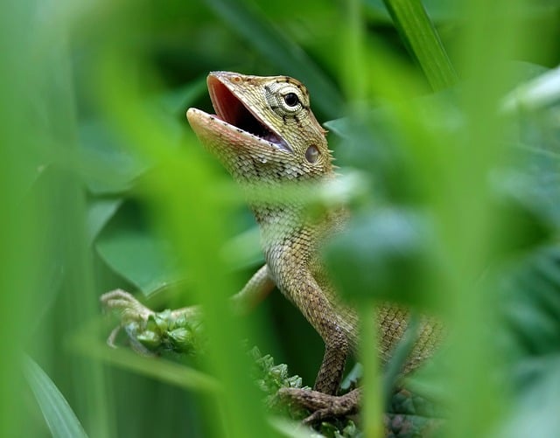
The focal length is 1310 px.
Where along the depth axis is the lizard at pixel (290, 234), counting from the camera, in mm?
231 mm
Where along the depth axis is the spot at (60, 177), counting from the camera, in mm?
142 mm
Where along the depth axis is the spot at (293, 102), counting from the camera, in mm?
243 mm
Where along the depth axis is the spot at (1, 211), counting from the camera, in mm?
117 mm
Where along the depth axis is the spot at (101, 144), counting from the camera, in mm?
271 mm
